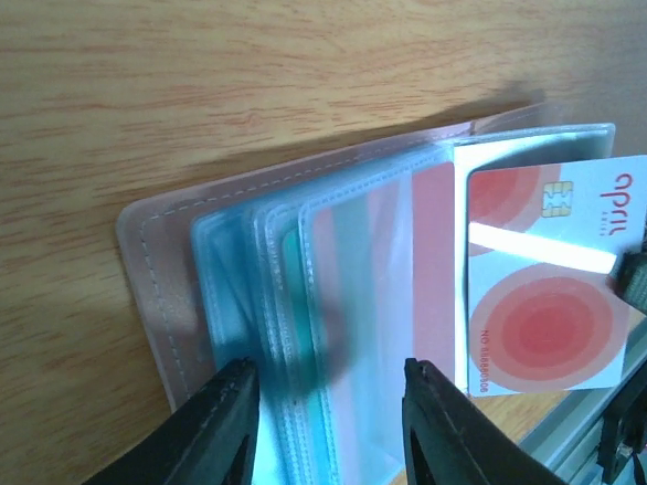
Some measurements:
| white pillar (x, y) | not in the image |
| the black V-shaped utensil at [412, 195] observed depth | not visible |
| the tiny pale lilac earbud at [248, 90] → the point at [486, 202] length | not in this picture |
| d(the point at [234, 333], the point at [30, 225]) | 41 mm |
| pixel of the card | [548, 299] |
